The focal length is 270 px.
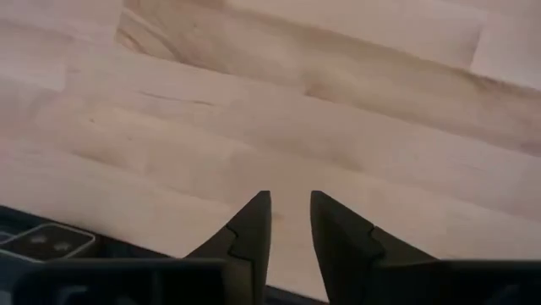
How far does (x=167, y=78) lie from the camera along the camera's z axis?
0.701 feet

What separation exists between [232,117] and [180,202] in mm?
79

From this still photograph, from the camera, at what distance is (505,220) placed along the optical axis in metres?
0.203

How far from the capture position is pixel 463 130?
202 millimetres

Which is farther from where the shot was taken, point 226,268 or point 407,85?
point 407,85

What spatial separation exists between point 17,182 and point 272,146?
8.47 inches

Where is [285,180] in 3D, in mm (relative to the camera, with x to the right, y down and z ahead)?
(12, 20, 211)

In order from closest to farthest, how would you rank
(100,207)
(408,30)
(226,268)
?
(226,268), (408,30), (100,207)

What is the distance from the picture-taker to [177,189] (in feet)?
0.711

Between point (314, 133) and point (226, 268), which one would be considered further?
point (314, 133)

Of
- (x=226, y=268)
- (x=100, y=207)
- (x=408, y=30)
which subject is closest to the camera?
(x=226, y=268)

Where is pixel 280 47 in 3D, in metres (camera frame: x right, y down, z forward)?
(0.008, -0.082, 0.207)

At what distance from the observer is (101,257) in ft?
0.693

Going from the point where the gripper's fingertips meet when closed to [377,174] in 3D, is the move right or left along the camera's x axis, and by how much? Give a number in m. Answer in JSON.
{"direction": "right", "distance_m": 0.072}

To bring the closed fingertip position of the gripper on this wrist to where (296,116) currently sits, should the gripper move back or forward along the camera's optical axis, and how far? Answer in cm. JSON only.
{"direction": "forward", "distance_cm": 10.0}

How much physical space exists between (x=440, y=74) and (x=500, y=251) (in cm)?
14.0

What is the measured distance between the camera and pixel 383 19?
20.2 centimetres

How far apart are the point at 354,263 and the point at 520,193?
0.212m

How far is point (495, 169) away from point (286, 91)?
167 millimetres

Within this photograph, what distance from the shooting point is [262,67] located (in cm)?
20.9

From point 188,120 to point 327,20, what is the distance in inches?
5.12

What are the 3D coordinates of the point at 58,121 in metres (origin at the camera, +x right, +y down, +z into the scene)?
(-0.172, -0.027, 0.221)

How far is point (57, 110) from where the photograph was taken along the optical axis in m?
0.221

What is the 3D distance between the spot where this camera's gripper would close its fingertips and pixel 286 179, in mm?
102

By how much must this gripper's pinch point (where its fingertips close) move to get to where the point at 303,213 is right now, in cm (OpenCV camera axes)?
(1.6, 2.6, 10.2)

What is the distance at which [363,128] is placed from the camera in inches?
8.12
